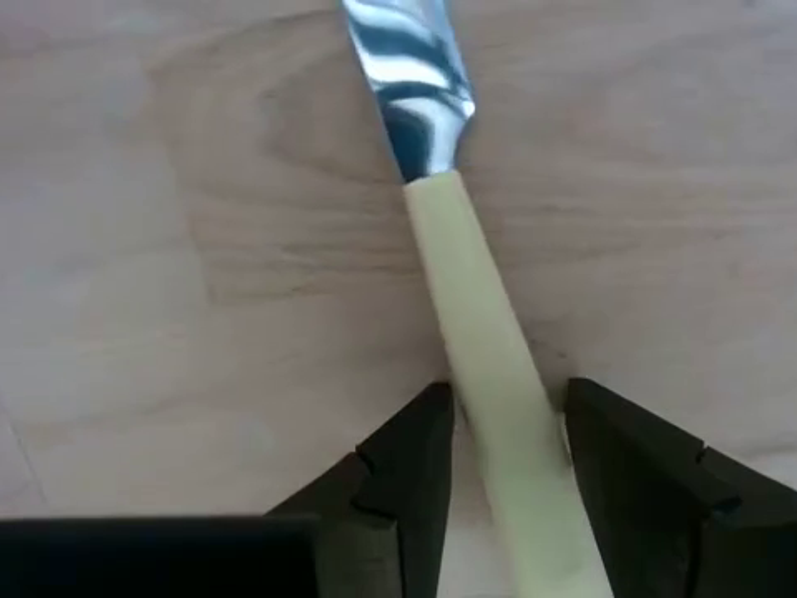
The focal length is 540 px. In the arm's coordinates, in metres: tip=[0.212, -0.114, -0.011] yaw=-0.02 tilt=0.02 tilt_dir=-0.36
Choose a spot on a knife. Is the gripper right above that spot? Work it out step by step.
Knife: pixel (465, 316)
Where the gripper would land: (502, 398)
Gap right in the picture ≈ -0.007 m
Gap up in the picture ≈ 0.018 m
Picture right, in the arm's axes = (cos(yaw), sin(yaw)) = (cos(-0.02), sin(-0.02)) = (1.000, -0.020)
Picture up, in the arm's axes = (-sin(yaw), cos(yaw)) = (0.020, 1.000)
Move = gap right × picture right + gap up × picture up = -0.007 × (1.000, -0.020) + 0.018 × (0.020, 1.000) = (-0.007, 0.018) m
Target = tip + move = (0.212, -0.114) + (-0.007, 0.018) = (0.205, -0.096) m
Length of the move = √((-0.007)² + 0.018²) = 0.019 m
Lined up (within 0.02 m)? 0.019 < 0.02, so yes
